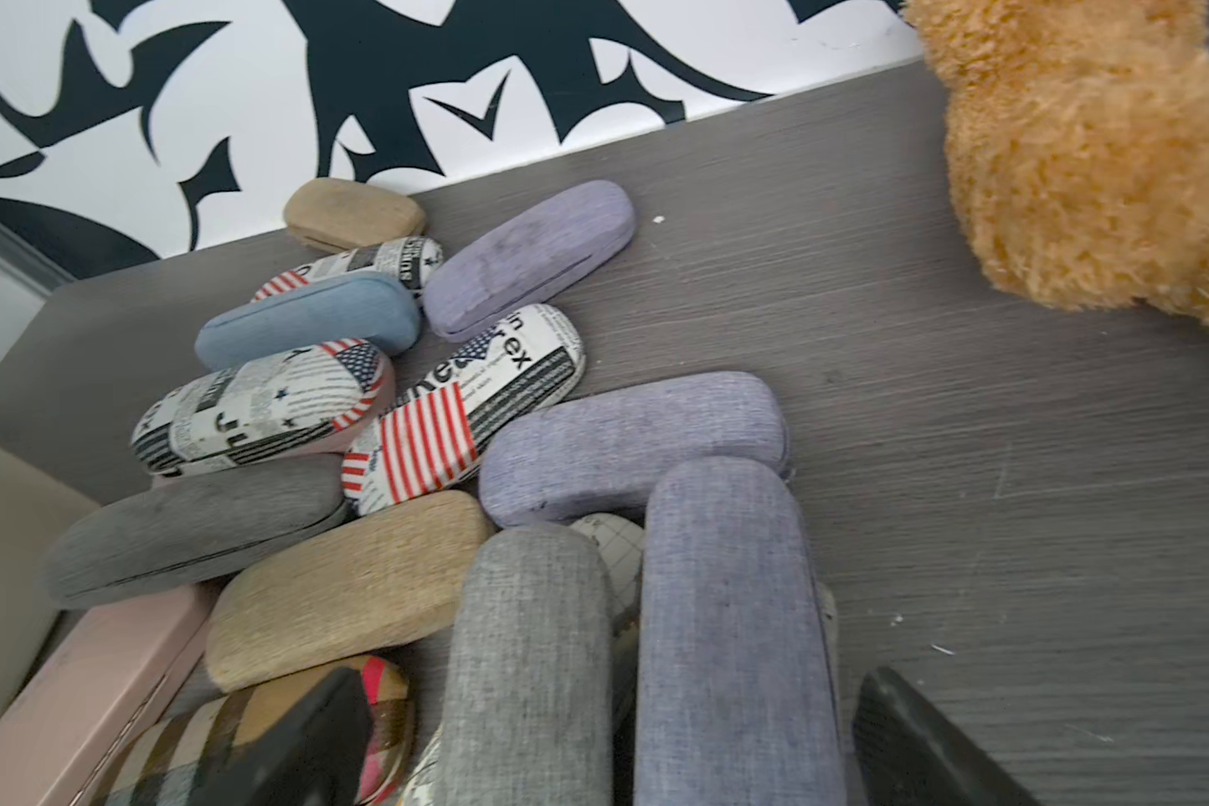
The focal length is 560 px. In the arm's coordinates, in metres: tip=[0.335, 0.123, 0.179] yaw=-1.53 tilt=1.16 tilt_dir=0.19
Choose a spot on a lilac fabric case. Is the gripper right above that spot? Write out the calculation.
Lilac fabric case: at (733, 648)
Going straight down, the gripper lands at: (727, 763)
Offset right in the picture ≈ 0.005 m
Offset up in the picture ≈ 0.029 m
Picture right, in the arm's axes = (cos(yaw), sin(yaw)) = (cos(-1.53), sin(-1.53)) = (0.041, -0.999)
Picture up, in the arm's axes = (-sin(yaw), cos(yaw)) = (0.999, 0.041)
Move = offset right · picture right + offset up · picture up = 0.005 · (0.041, -0.999) + 0.029 · (0.999, 0.041) = (0.029, -0.004) m
Target = tip + move = (0.335, 0.123) + (0.029, -0.004) = (0.364, 0.119) m
Distance to move = √(0.029² + (-0.004)²) = 0.029 m
Lined up (within 0.02 m)? 0.029 ≥ 0.02, so no
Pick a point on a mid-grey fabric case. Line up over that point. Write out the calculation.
Mid-grey fabric case: at (528, 692)
Going straight down, the gripper lands at: (727, 763)
Offset right in the picture ≈ -0.064 m
Offset up in the picture ≈ 0.020 m
Picture right, in the arm's axes = (cos(yaw), sin(yaw)) = (cos(-1.53), sin(-1.53)) = (0.041, -0.999)
Picture up, in the arm's axes = (-sin(yaw), cos(yaw)) = (0.999, 0.041)
Move = offset right · picture right + offset up · picture up = -0.064 · (0.041, -0.999) + 0.020 · (0.999, 0.041) = (0.017, 0.065) m
Target = tip + move = (0.335, 0.123) + (0.017, 0.065) = (0.352, 0.188) m
Distance to move = √(0.017² + 0.065²) = 0.067 m
Lined up to begin with (within 0.02 m)? 0.067 ≥ 0.02, so no
